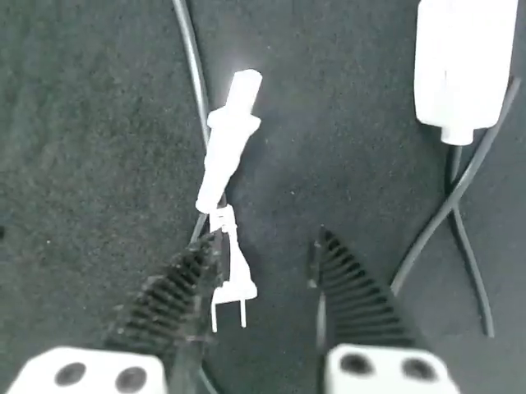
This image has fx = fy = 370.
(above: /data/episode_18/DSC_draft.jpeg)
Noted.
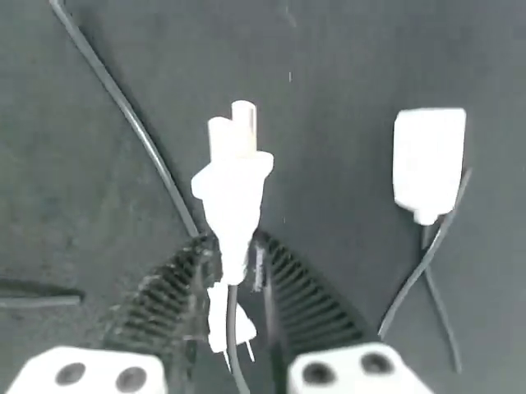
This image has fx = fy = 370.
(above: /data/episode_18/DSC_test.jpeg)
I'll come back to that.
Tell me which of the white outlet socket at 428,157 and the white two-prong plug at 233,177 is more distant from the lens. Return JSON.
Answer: {"answer": "white outlet socket"}
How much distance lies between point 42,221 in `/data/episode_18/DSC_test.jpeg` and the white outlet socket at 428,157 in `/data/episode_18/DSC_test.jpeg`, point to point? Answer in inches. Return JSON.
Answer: {"answer_in": 6.8}
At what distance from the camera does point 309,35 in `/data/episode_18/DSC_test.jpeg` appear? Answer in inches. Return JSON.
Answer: {"answer_in": 6.8}
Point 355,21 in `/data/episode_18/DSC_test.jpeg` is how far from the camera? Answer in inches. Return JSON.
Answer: {"answer_in": 7.0}
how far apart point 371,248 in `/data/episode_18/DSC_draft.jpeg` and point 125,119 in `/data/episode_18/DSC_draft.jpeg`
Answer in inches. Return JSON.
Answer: {"answer_in": 4.6}
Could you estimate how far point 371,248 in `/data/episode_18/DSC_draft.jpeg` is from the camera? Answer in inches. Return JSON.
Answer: {"answer_in": 6.6}
